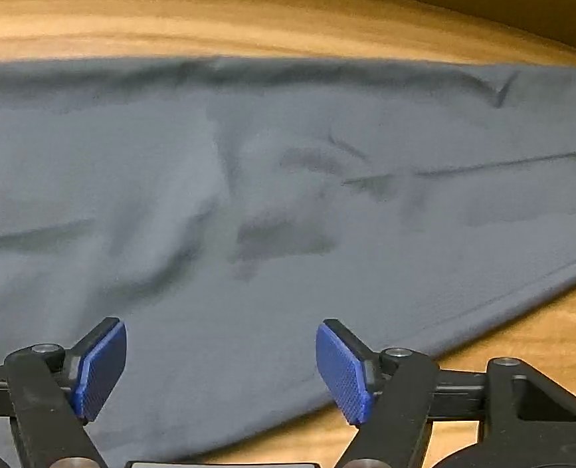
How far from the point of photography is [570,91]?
0.458 m

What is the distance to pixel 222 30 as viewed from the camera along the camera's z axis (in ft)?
1.189

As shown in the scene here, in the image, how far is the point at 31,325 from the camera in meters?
0.236

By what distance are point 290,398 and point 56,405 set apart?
0.657 ft

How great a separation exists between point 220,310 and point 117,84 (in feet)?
0.553

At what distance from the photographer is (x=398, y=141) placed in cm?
36.0

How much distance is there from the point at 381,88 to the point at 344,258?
154 mm

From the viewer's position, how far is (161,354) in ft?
0.826

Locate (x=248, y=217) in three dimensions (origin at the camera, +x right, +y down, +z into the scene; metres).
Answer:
(-0.024, -0.010, 0.300)

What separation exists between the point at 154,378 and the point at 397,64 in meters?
0.305

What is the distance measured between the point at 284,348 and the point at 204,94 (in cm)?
17.8

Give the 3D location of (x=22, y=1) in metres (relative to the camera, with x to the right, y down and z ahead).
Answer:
(-0.209, -0.185, 0.324)

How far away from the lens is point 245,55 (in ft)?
1.180

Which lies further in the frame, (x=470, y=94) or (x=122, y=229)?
(x=470, y=94)

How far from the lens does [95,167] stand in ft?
0.934

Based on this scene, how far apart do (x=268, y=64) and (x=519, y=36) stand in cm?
31.9

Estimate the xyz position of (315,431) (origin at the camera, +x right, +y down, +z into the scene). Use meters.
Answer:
(0.017, 0.110, 0.261)

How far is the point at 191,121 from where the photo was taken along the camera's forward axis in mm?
318

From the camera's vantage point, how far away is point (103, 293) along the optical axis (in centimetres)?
25.7

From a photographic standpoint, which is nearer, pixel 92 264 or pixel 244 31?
pixel 92 264

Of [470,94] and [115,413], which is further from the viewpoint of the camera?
[470,94]
